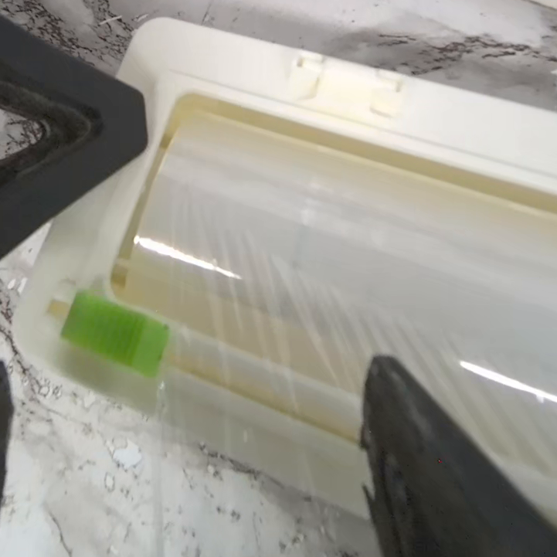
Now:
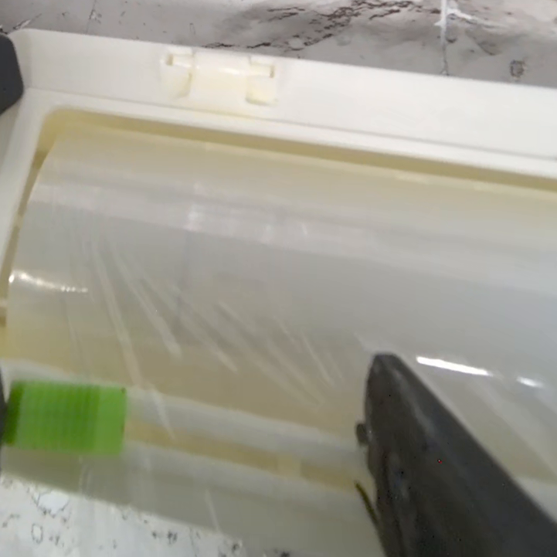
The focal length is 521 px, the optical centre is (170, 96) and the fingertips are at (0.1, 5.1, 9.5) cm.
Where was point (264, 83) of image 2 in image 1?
[389, 96]
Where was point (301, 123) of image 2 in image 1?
[429, 140]
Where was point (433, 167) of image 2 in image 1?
out of view
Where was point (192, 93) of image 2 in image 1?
[318, 96]
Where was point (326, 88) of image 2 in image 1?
[451, 110]
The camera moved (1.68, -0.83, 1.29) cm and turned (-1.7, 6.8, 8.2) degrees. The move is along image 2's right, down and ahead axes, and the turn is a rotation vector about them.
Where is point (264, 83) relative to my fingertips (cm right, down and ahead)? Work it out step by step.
Same point in image 1: (389, 96)
Lens distortion: small
With the camera's turn undone = (389, 96) rotated by (1.7, -6.8, -8.2) degrees = (317, 55)
Disparity in x = 317 - 264 = 53 px
Pixels from centre = 317 - 170 = 147 px
Depth = (focal length * move right - pixels from centre * move ahead) / disparity = (521 * 1.68 - 147 * 1.29) / 53 = (875.28 - 189.63) / 53 = 685.65 / 53 = 12.9 cm
Right of the camera = (x - centre x) * depth / focal length = (264 - 170) * 12.9 / 521 = 2.3 cm
Down from the camera = (y - centre y) * depth / focal length = (83 - 96) * 12.9 / 521 = -0.3 cm
Offset = (right, down, depth) - fingertips = (2.3, -0.3, 12.9) - (0.1, 5.1, 9.5) = (2.2, -5.4, 3.4) cm
Would the fingertips close on that exact spot? no
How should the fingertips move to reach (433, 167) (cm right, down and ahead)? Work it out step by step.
Same point in image 1: out of view, so can't triangulate
Depth ~ 12.3 cm
Right of the camera = (x - centre x) * depth / focal length = (433 - 170) * 12.3 / 521 = 6.2 cm
Down from the camera = (y - centre y) * depth / focal length = (167 - 96) * 12.3 / 521 = 1.7 cm
Offset = (right, down, depth) - fingertips = (6.2, 1.7, 12.3) - (0.1, 5.1, 9.5) = (6.1, -3.4, 2.8) cm
Would the fingertips close on that exact spot? no
